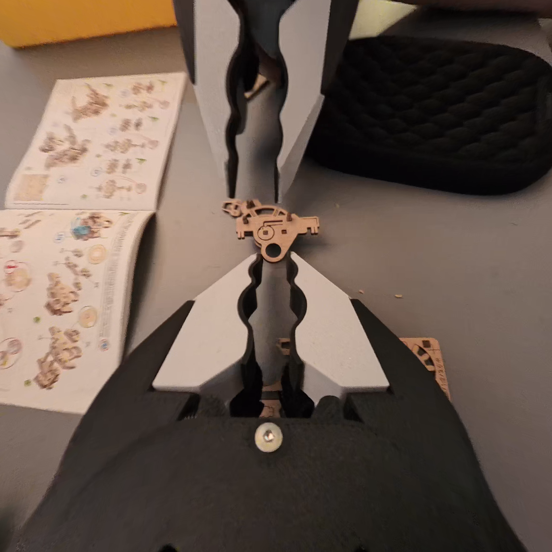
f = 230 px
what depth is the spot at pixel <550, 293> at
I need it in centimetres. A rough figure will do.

14

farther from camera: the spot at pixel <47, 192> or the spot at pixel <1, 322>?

spot at pixel <47, 192>

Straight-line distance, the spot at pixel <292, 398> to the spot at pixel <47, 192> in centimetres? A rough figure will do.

27

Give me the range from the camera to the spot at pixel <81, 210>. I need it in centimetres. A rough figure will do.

20

